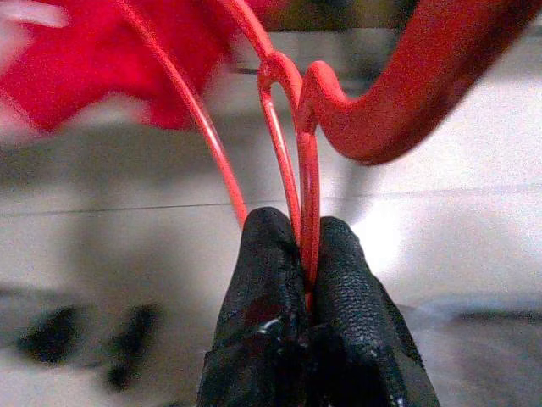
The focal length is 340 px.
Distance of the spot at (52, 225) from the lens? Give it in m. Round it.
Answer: 0.90
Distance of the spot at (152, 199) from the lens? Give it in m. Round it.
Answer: 0.92
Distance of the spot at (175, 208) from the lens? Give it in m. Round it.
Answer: 0.90
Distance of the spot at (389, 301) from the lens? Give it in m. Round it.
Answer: 0.06
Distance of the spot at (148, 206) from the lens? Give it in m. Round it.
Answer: 0.91
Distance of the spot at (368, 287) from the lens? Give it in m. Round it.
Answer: 0.06
